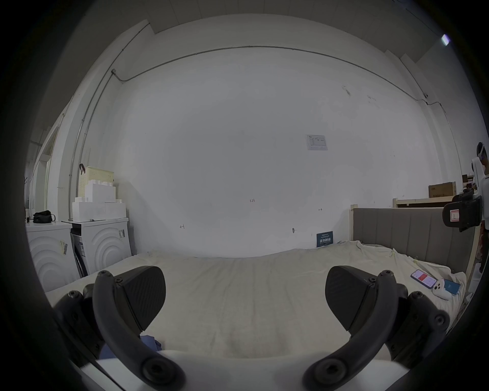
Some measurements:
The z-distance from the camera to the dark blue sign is 115.3 cm.
